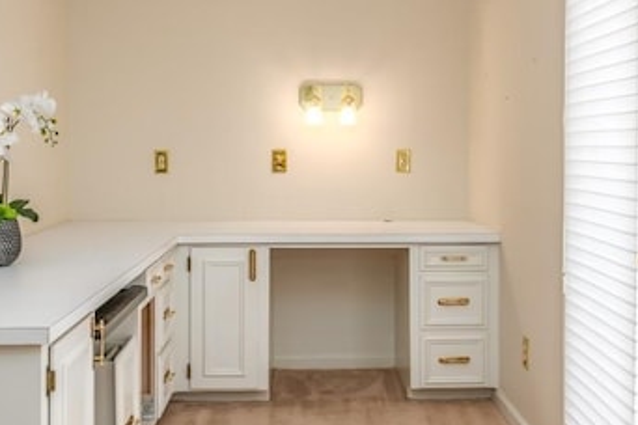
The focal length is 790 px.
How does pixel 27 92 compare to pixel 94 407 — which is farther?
pixel 27 92

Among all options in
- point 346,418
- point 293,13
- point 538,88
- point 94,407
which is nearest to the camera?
point 94,407

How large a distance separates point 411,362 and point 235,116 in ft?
5.13

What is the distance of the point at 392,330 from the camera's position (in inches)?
171

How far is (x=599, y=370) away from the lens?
226 centimetres

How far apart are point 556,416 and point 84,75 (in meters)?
2.86

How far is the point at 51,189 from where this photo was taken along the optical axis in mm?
3906

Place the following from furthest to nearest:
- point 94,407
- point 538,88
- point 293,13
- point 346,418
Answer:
1. point 293,13
2. point 346,418
3. point 538,88
4. point 94,407

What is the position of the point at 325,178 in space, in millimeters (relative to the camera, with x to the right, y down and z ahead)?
(36, -188, 4232)

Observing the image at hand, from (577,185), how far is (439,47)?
1922 mm

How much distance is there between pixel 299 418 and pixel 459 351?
792mm

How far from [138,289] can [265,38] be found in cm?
190

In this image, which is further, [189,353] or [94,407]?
[189,353]

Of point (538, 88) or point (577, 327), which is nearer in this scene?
point (577, 327)

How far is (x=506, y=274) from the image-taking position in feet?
11.4

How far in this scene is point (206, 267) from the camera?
142 inches

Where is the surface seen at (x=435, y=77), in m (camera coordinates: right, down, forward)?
(0.63, -0.73, 4.19)

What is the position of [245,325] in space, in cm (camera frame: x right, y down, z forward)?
(-33, 51, 364)

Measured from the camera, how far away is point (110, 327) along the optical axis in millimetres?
2330

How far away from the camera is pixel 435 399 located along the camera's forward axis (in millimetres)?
3742

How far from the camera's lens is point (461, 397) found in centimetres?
376

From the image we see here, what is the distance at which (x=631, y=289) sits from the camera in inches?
79.3

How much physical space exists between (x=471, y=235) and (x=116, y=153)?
190 cm
